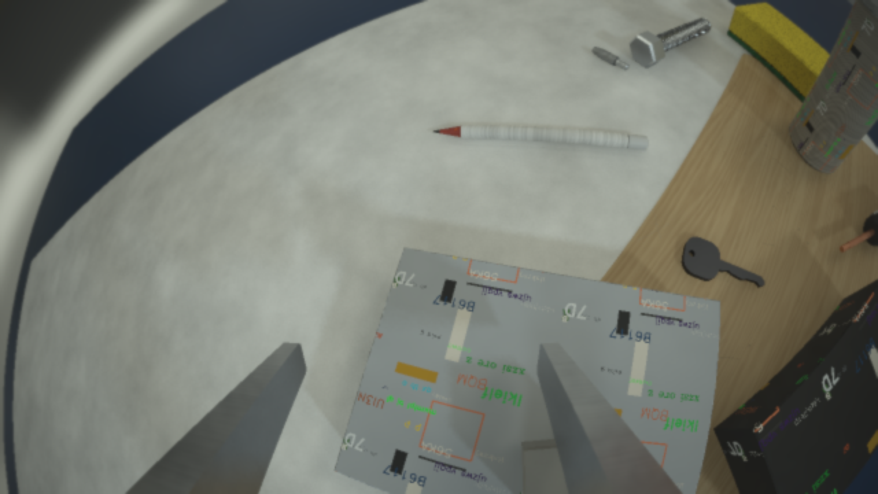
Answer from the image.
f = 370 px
Q1. After a 2 in push forward along its pointing axis, is the end effector still shy of the sponge near (x=778, y=45)? Return a boolean.
A1. true

Q2. Report the horizontal and vertical correction that brings the gripper in line with the box near (x=482, y=380).
A2. right 0.9 in, down 0.8 in

Q3. In the wrist camera, up or down from the end effector centerline, how far is the sponge near (x=778, y=45)?
A3. up 7.1 in

Q4. How deep is the key near (x=711, y=262) relative to the fingertips, in the gripper's pointing direction?
A4. 2.0 in

Q5. Please report the left/right offset of the key near (x=711, y=262) from the gripper.
A5. right 6.1 in

Q6. Figure out the distance from the fingertips to the box near (x=799, y=405).
A6. 6.5 in

